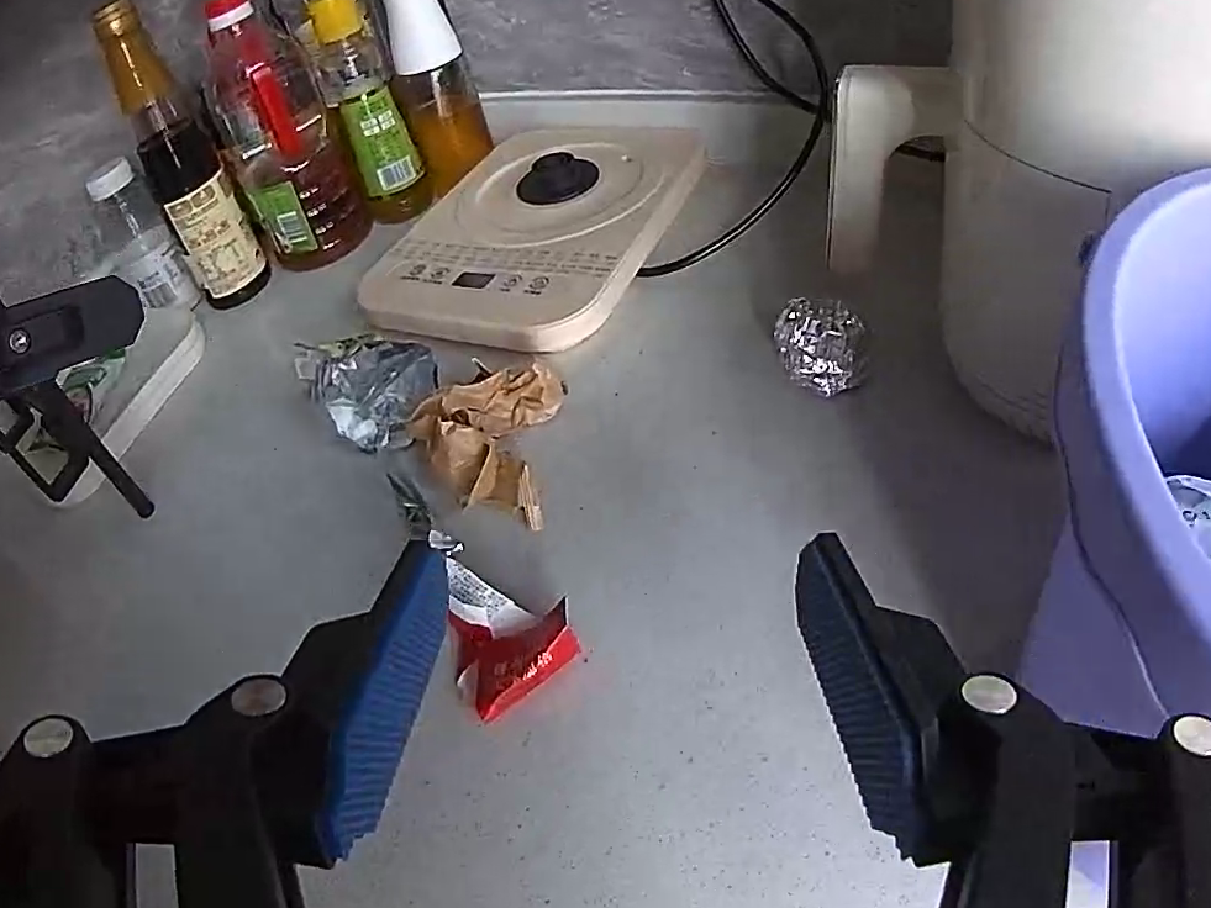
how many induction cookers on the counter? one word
One
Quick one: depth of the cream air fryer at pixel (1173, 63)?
7 inches
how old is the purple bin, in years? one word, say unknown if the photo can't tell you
Unknown
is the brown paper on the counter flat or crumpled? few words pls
crumpled up
